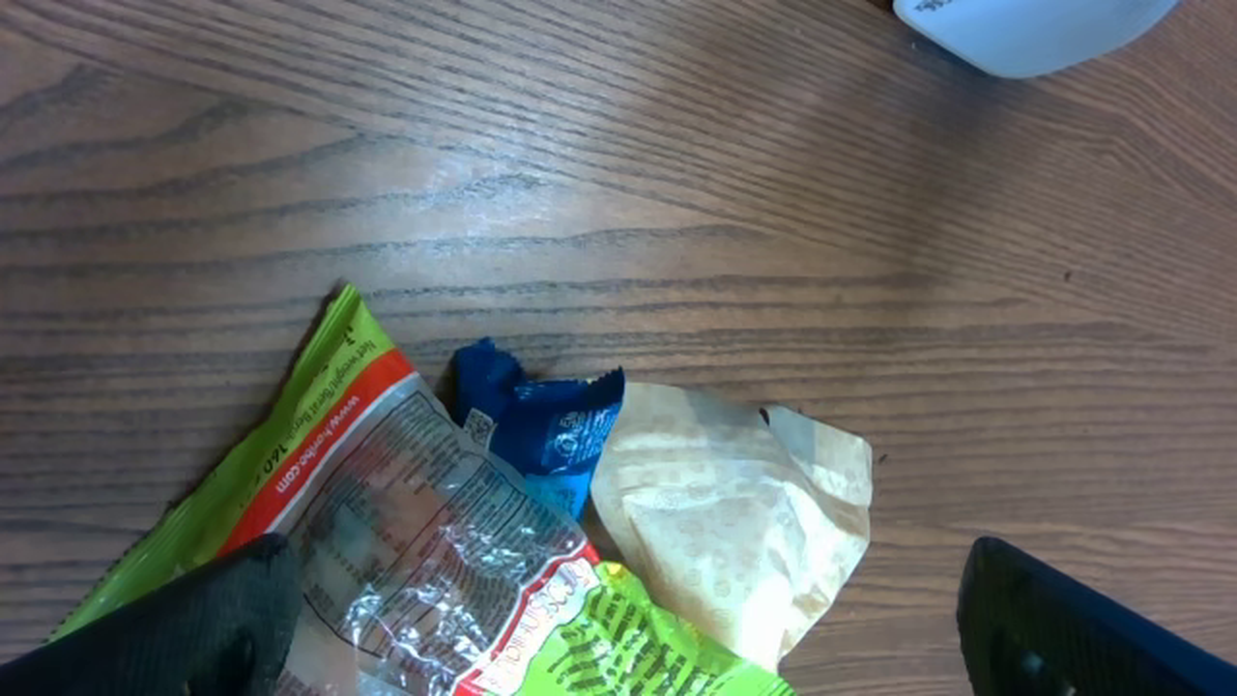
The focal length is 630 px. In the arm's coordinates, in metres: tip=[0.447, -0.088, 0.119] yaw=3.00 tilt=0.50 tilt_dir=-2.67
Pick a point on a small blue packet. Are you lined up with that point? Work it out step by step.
Small blue packet: pixel (538, 422)
Where the gripper would land: (476, 407)
Offset right in the picture ~ 0.015 m
Offset up in the picture ~ -0.002 m
Picture right, in the arm's axes = (cos(yaw), sin(yaw)) = (cos(3.00), sin(3.00)) = (-0.990, 0.141)
Picture up, in the arm's axes = (-sin(yaw), cos(yaw)) = (-0.141, -0.990)
Move = offset right * picture right + offset up * picture up = 0.015 * (-0.990, 0.141) + (-0.002) * (-0.141, -0.990) = (-0.015, 0.004) m
Target = tip + move = (0.447, -0.088) + (-0.015, 0.004) = (0.432, -0.084) m
Distance to move = sqrt((-0.015)**2 + 0.004**2) = 0.016 m
Lined up (within 0.02 m)? 0.016 < 0.02, so yes
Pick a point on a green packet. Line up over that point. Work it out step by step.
Green packet: pixel (466, 600)
Where the gripper would land: (476, 407)
Offset right in the picture ~ -0.010 m
Offset up in the picture ~ -0.042 m
Picture right, in the arm's axes = (cos(yaw), sin(yaw)) = (cos(3.00), sin(3.00)) = (-0.990, 0.141)
Picture up, in the arm's axes = (-sin(yaw), cos(yaw)) = (-0.141, -0.990)
Move = offset right * picture right + offset up * picture up = -0.010 * (-0.990, 0.141) + (-0.042) * (-0.141, -0.990) = (0.016, 0.040) m
Target = tip + move = (0.447, -0.088) + (0.016, 0.040) = (0.463, -0.048) m
Distance to move = sqrt(0.016**2 + 0.040**2) = 0.043 m
Lined up before moving (within 0.02 m)? 0.043 >= 0.02, so no
